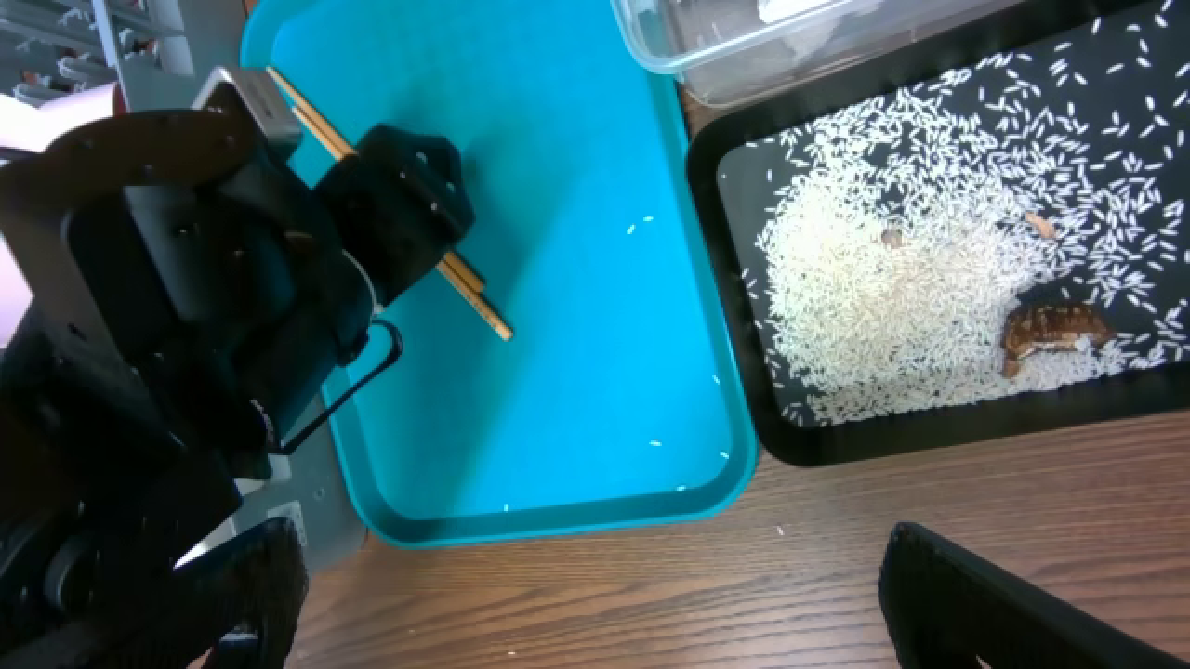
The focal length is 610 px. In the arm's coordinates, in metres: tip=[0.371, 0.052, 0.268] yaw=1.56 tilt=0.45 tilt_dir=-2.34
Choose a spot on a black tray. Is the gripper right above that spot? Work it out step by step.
Black tray: at (1135, 393)
Spot straight below the gripper: (743, 339)
Gap right in the image ≈ 0.179 m
Gap up in the image ≈ -0.015 m
Image right, in the arm's axes = (cos(yaw), sin(yaw)) = (cos(1.56), sin(1.56)) = (0.011, 1.000)
Image up, in the arm's axes = (-sin(yaw), cos(yaw)) = (-1.000, 0.011)
Move = gap right · image right + gap up · image up = 0.179 · (0.011, 1.000) + (-0.015) · (-1.000, 0.011) = (0.017, 0.179) m
Target = tip + move = (0.371, 0.052) + (0.017, 0.179) = (0.388, 0.231) m
Distance to move = √(0.017² + 0.179²) = 0.180 m
Lined up (within 0.02 m)? 0.180 ≥ 0.02, so no
